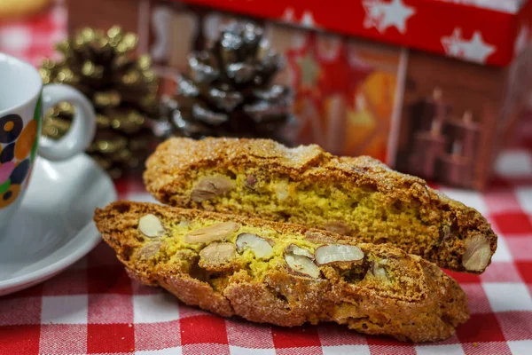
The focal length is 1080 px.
longest extent of the biscotti cookie at [283, 271]: 0.114 m
proximity winner the glittered gold pine cone at [106, 94] vs the almond at [212, 232]: the almond
the glittered gold pine cone at [106, 94] width across: 0.046 m
